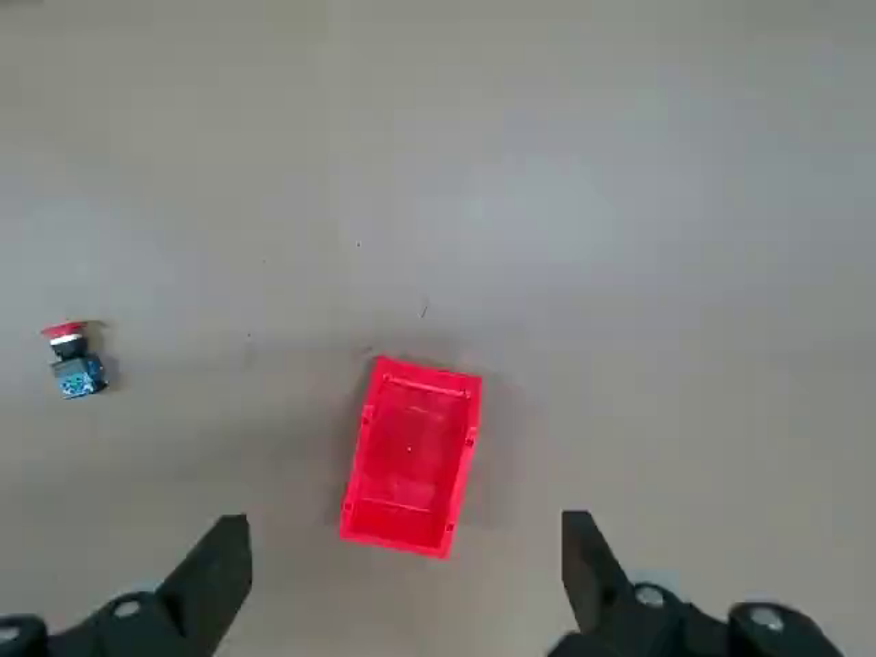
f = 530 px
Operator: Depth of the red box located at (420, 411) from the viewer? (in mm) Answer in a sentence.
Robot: From the look of it, the red box located at (420, 411) is 569 millimetres from the camera.
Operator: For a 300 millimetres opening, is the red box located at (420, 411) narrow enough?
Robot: Yes
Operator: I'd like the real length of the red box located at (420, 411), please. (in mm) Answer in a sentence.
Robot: A ruler laid along the red box located at (420, 411) would read about 178 millimetres.
